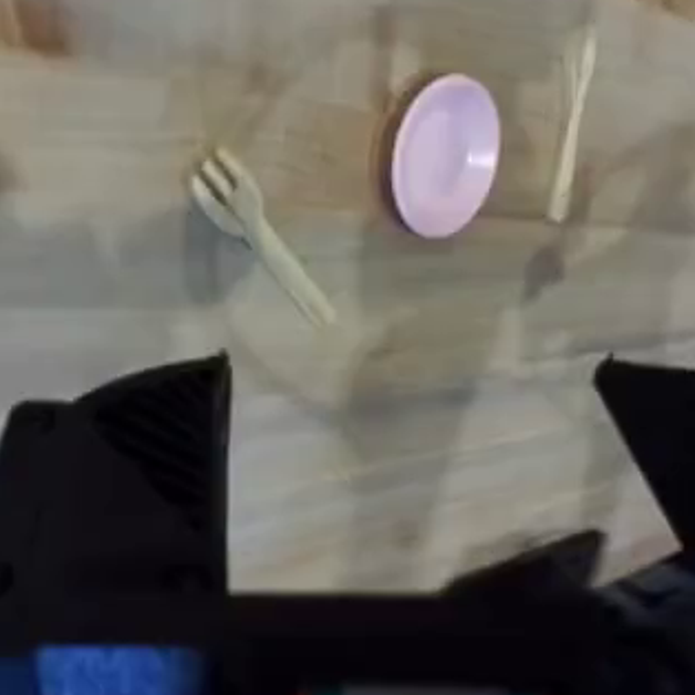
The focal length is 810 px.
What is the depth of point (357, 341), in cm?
41.2
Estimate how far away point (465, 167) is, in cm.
41.7
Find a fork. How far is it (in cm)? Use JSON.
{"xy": [229, 198], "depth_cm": 33.5}
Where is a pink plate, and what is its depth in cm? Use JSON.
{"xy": [450, 131], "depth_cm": 40.3}
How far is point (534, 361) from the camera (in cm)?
52.5
